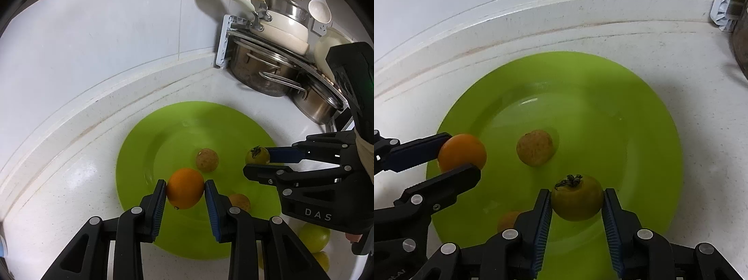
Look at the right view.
Across, is the yellow-green tomato at (578, 201) bigger than 6 cm?
A. Yes
B. No
B. No
Give the depth of the yellow-green tomato at (578, 201) relative to the camera.
A. 7 cm
B. 11 cm
B. 11 cm
